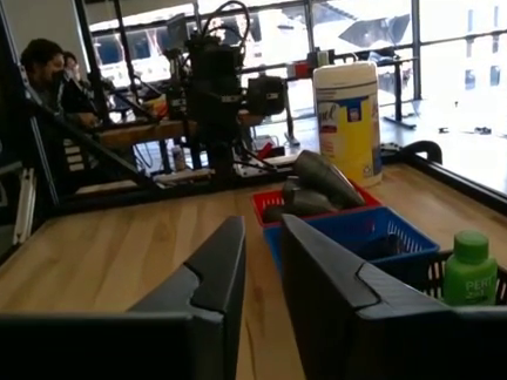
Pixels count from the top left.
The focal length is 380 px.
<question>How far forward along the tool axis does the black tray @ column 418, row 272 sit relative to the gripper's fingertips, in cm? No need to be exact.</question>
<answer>20</answer>
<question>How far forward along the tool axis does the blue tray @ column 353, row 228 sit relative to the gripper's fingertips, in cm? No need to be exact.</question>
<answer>31</answer>
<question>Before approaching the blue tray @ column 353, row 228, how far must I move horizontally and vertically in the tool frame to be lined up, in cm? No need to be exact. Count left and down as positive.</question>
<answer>[-13, 17]</answer>
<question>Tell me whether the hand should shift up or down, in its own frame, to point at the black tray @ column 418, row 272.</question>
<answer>down</answer>
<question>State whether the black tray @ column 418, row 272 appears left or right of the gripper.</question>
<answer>right</answer>
